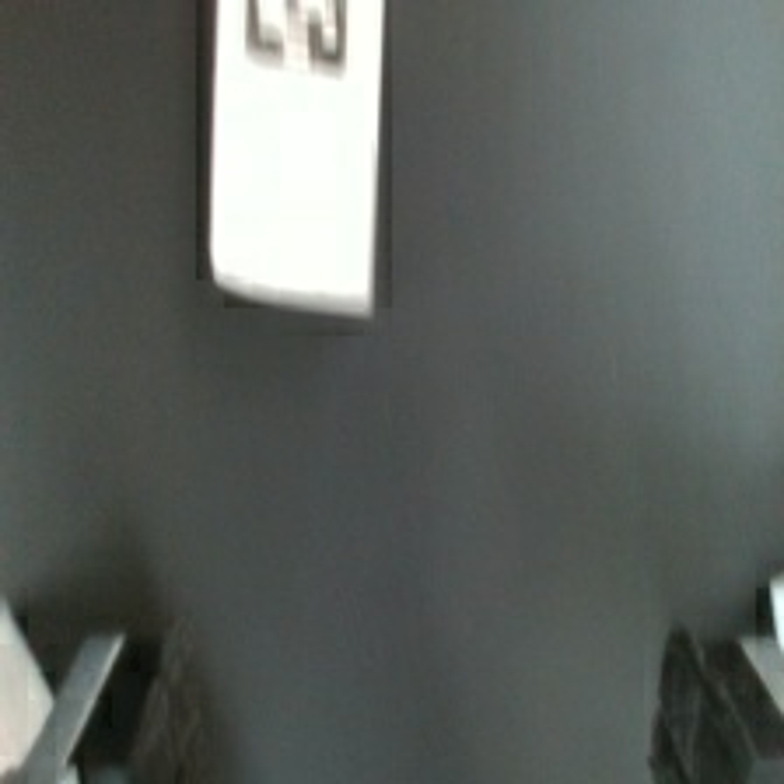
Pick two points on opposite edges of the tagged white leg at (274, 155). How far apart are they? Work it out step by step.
Actual size ~ 3.3 cm
Edge pixels: (208, 154), (379, 159)
Apparent size = sqrt((379 - 208)**2 + (159 - 154)**2) = 171 px
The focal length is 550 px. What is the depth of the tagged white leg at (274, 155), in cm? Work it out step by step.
Distance = focal length * actual size / apparent size = 550 * 3.3 / 171 = 10.6 cm
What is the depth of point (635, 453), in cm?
13.8
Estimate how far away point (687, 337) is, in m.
0.138
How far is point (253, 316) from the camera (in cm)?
13.9
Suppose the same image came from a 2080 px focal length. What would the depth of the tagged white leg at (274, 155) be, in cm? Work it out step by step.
Distance = focal length * actual size / apparent size = 2080 * 3.3 / 171 = 40.1 cm
